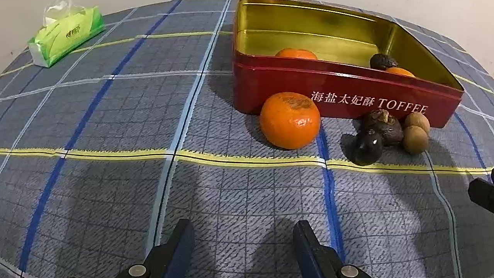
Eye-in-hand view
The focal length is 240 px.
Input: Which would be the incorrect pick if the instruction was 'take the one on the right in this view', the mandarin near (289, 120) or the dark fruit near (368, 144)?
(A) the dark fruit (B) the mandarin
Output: (B)
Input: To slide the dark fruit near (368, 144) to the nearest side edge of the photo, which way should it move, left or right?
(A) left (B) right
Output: (B)
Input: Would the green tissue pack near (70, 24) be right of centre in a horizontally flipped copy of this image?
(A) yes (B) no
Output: (A)
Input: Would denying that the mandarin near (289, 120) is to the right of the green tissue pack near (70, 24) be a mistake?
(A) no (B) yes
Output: (B)
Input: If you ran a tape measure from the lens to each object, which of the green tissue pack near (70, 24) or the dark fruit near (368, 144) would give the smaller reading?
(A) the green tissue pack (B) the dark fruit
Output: (B)
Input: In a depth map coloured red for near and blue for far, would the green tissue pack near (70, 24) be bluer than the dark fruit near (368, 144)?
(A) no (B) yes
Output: (B)
